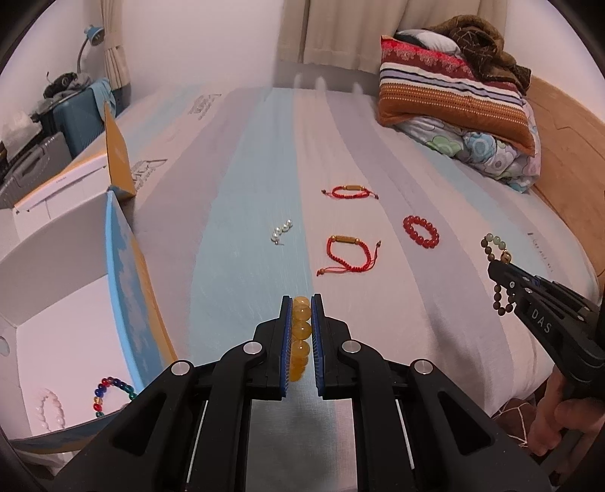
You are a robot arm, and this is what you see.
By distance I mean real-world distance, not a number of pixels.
### How far does the spot at (230,330) sit from the spot at (312,380)?
3.9 inches

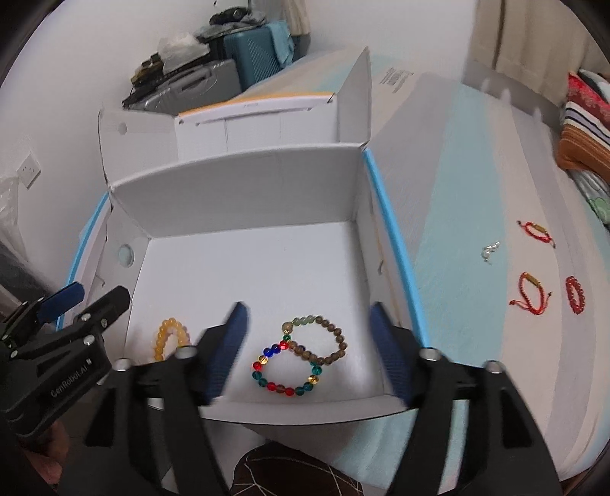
### How far does the spot at (499,288) sit from the spot at (344,193)?
9.7 inches

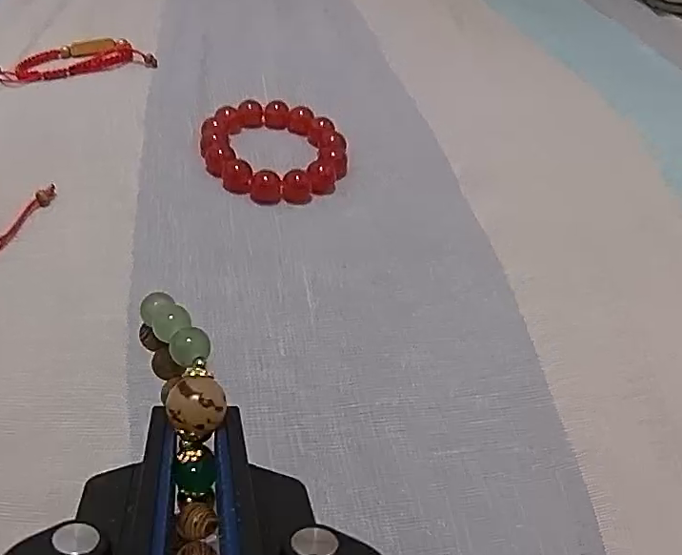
### How far does the spot at (451,411) sit from the spot at (631,212)?
6.6 inches

